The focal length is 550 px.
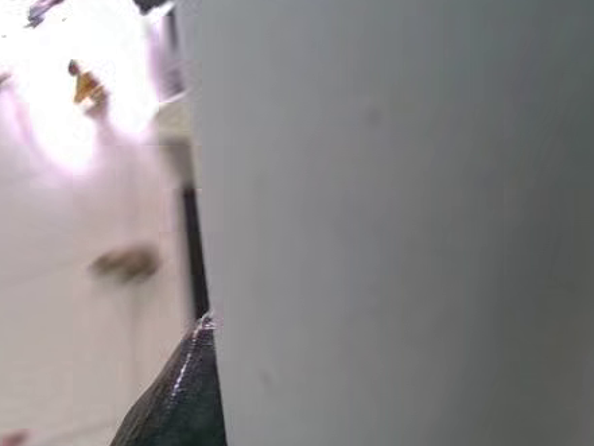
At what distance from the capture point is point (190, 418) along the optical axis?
0.06 m

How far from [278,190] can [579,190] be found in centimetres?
2.6

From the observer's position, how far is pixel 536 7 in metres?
0.04

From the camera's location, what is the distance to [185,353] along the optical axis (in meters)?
0.07

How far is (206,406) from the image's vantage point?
6.2cm

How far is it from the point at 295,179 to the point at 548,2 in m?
0.02

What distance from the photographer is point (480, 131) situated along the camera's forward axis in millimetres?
43

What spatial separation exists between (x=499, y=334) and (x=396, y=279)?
1.1 centimetres

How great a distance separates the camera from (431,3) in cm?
4.0

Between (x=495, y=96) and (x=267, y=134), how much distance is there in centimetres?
2.0

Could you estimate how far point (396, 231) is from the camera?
0.05 m

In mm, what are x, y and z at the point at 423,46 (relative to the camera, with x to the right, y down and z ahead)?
(10, -13, 42)

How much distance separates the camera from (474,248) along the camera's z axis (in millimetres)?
47

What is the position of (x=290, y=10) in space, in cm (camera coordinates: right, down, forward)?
(-0.1, -1.7, 4.5)

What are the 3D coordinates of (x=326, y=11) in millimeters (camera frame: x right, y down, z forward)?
(2, -17, 43)

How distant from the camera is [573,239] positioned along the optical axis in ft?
0.15
